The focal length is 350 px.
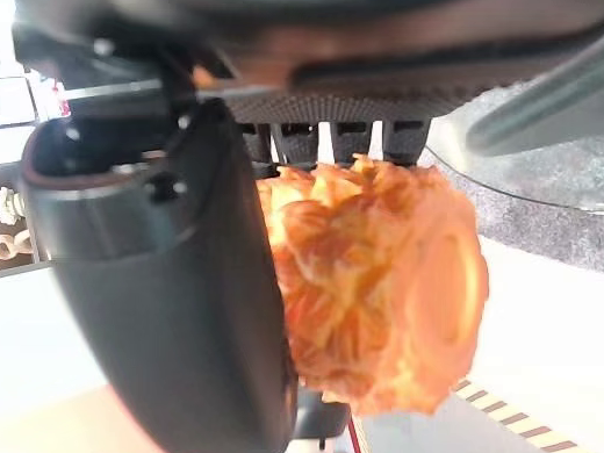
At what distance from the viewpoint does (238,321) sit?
0.216ft

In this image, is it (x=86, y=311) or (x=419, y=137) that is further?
(x=419, y=137)

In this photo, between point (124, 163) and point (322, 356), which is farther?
point (322, 356)

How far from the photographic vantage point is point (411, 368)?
0.100m

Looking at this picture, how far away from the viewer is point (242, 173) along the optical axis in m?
0.061

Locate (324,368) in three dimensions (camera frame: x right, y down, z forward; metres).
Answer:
(0.006, 0.041, 0.101)

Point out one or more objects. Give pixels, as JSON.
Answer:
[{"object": "pineapple", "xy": [375, 278]}]

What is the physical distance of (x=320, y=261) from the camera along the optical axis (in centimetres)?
10.4

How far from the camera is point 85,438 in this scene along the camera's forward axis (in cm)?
93.2

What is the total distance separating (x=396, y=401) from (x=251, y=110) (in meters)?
0.093

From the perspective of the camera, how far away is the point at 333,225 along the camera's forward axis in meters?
0.107

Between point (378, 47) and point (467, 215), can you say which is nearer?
point (378, 47)

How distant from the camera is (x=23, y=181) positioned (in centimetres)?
4.9

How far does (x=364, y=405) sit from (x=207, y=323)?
0.064 meters

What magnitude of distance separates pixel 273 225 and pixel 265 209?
2.2 centimetres

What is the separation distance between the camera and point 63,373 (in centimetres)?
98.9

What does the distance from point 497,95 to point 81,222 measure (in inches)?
16.22

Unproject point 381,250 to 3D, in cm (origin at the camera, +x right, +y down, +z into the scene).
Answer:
(2.3, 0.7, 10.1)
